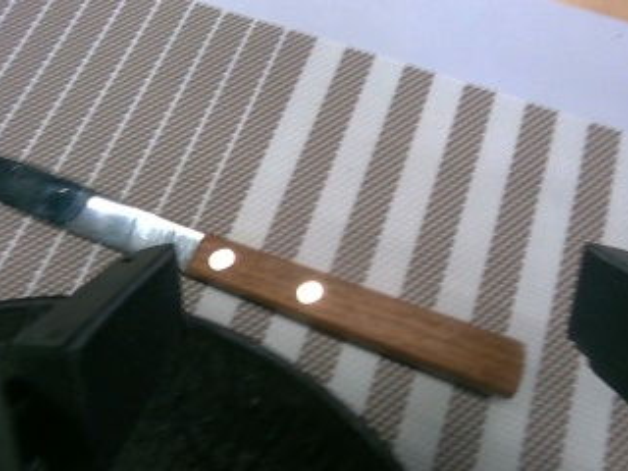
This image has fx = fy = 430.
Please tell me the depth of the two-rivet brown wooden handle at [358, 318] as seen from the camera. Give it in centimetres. 11.7 cm
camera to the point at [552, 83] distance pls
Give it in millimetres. 149 mm
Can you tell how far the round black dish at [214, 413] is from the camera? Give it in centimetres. 10.5 cm
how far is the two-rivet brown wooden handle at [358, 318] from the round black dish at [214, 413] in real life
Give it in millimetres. 43 mm
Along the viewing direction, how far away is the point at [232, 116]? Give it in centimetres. 14.9 cm
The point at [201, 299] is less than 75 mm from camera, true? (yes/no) no
